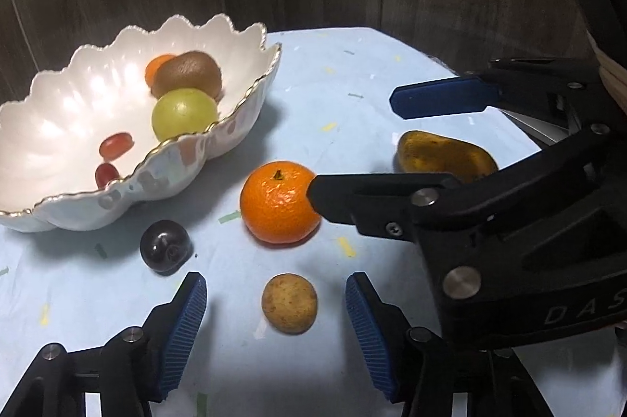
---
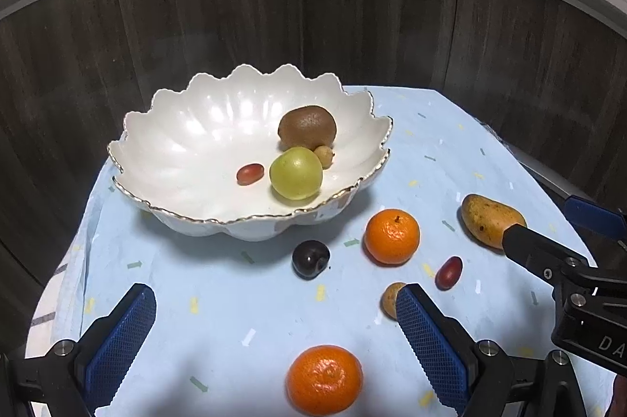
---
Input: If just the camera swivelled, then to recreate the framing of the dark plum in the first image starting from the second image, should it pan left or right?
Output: right
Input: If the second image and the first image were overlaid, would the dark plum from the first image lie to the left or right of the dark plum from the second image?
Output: left
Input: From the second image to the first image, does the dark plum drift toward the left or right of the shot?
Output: left
